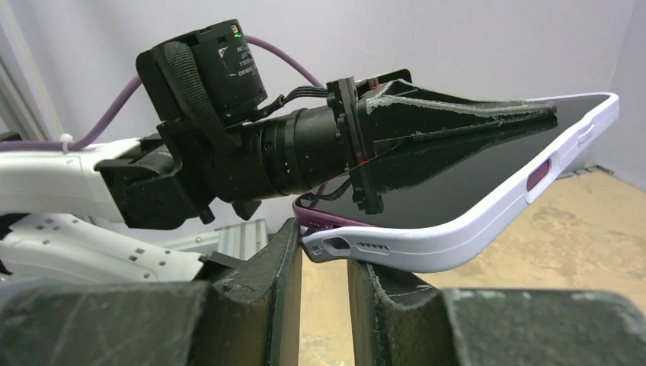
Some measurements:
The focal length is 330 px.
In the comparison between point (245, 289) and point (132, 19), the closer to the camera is point (245, 289).
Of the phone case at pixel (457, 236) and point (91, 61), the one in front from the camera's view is the phone case at pixel (457, 236).
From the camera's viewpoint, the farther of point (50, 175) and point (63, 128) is point (63, 128).
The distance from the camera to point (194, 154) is 0.23 meters.
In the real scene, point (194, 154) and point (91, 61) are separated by 0.45 meters, point to point.
